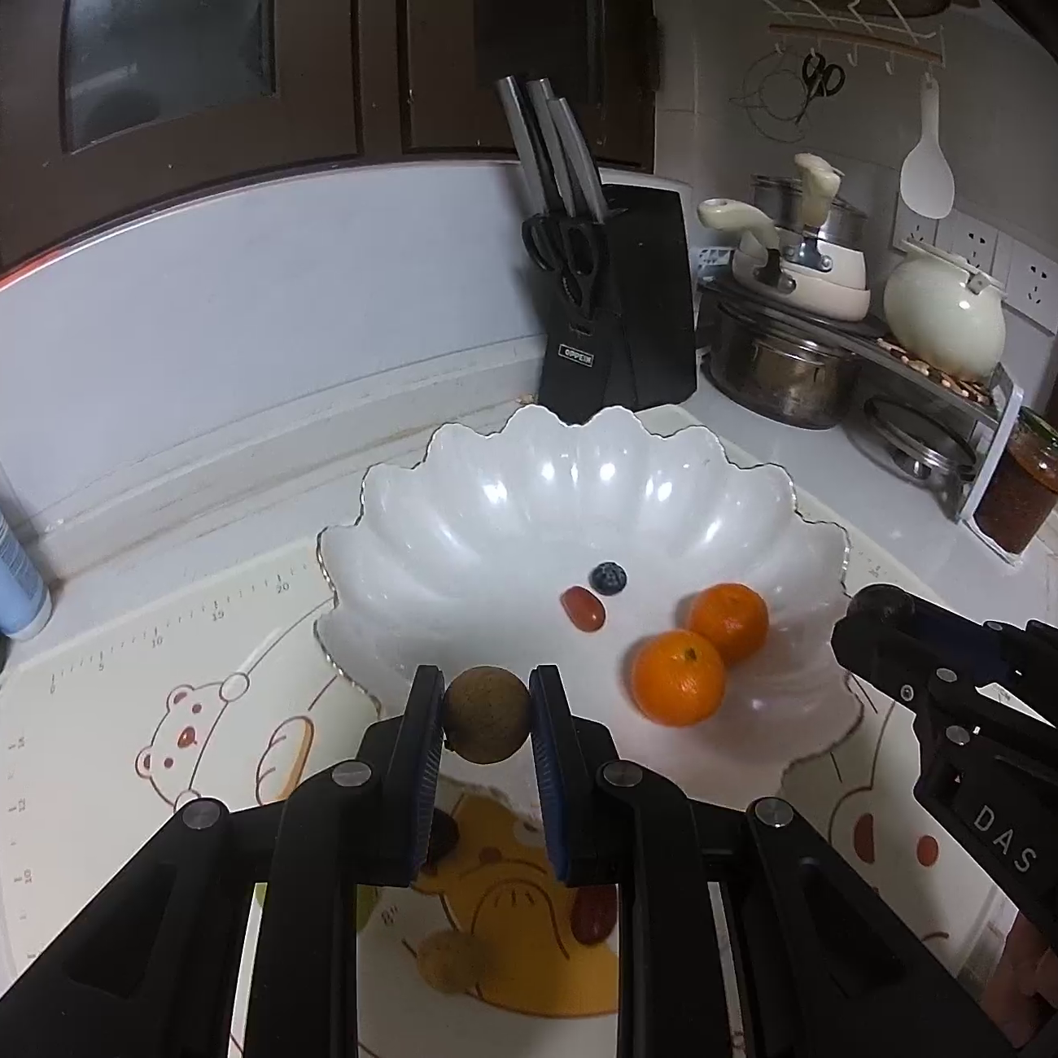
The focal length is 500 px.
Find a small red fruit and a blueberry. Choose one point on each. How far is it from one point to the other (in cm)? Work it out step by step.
Small red fruit: pixel (583, 609), depth ≈ 27.4 cm
Blueberry: pixel (608, 577), depth ≈ 28.9 cm
Difference across the image ≈ 2.5 cm
Depth difference = 28.9 − 27.4 = 1.5 cm
Straight-line distance = √(difference across the image² + depth difference²) = √(2.5² + 1.5²) = 2.9 cm
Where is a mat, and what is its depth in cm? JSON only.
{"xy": [110, 733], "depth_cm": 22.6}
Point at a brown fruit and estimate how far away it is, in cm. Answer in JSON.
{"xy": [452, 961], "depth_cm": 14.1}
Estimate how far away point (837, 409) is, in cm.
46.9
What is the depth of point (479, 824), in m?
0.204
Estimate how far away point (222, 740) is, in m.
0.232
